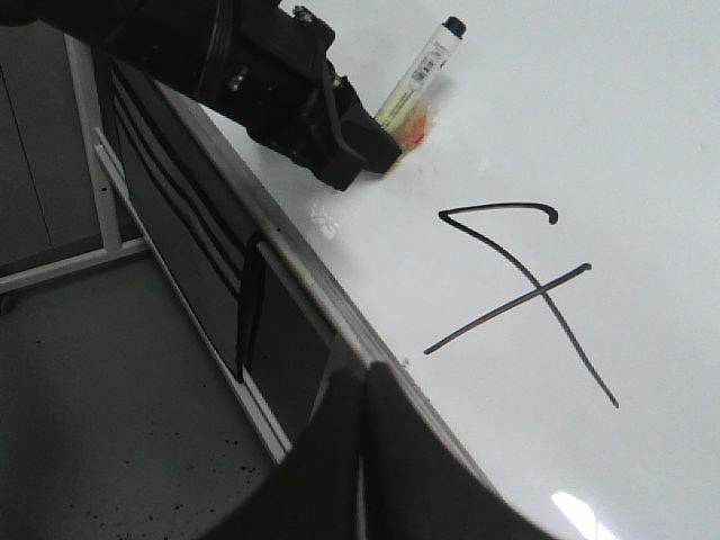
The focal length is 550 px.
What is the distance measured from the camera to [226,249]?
601 millimetres

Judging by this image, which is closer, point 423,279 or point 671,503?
point 671,503

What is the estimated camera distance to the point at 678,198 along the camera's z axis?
29.6cm

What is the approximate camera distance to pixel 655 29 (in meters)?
0.323

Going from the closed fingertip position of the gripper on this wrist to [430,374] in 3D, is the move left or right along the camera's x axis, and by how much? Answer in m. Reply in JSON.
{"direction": "right", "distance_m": 0.038}

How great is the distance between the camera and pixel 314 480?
7.3 centimetres

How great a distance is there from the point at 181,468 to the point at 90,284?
51.0cm

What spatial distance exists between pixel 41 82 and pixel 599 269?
94.0 cm

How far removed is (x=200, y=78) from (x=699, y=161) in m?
0.262

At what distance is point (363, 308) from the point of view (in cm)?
35.3

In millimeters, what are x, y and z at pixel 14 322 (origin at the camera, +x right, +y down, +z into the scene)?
(-812, 148, 1286)

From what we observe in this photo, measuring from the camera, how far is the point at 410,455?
79 millimetres

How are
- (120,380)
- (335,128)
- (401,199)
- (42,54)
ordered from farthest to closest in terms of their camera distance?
(120,380)
(42,54)
(401,199)
(335,128)

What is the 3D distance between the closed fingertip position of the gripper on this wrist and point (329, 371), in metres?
0.384

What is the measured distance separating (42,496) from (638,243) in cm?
119.5

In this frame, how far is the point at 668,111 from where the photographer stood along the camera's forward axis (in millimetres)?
309

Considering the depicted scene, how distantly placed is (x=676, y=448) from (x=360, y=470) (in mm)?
245

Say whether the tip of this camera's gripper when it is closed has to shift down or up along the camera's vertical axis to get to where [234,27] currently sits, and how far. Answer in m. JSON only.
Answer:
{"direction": "up", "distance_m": 0.140}

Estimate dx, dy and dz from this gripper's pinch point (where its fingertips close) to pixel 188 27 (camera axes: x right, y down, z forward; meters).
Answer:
(-0.080, -0.136, 0.133)

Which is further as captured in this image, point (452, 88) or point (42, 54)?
point (42, 54)

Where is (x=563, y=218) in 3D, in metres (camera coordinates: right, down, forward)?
(0.114, -0.023, 0.319)

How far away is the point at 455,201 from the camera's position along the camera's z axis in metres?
0.348

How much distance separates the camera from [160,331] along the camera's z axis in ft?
4.072

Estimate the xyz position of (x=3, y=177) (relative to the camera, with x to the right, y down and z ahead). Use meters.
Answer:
(-0.668, -0.150, 1.028)

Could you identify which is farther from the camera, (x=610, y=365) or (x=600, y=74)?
(x=600, y=74)

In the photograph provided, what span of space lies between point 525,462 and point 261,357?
44.1 centimetres

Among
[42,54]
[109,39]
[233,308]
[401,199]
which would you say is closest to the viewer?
[109,39]
